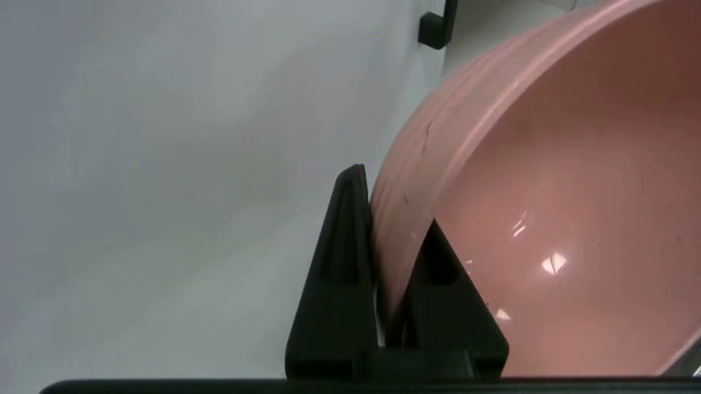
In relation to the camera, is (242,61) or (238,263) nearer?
(242,61)

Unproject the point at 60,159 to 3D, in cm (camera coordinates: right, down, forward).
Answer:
(-9.5, -1.3, 11.7)

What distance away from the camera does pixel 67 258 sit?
0.456ft

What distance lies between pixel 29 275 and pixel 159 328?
85 millimetres

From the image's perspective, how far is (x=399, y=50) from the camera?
0.724ft

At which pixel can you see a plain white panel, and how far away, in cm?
(164, 153), 14.4 cm

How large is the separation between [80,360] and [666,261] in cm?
26.1

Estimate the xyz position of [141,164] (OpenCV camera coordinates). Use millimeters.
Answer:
(-81, -14, 140)

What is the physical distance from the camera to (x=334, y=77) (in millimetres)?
190

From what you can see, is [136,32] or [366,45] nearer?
[136,32]

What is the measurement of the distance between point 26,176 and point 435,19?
212 mm

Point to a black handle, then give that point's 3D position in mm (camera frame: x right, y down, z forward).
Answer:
(439, 22), at (54, -108, 218)

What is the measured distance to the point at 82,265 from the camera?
14.6cm

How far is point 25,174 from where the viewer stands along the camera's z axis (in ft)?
0.368

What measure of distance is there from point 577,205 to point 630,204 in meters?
0.019

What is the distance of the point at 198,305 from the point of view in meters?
0.218

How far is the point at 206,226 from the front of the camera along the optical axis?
18.5cm

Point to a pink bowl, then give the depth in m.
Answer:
(549, 187), 0.143 m

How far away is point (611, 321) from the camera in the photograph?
0.147 meters
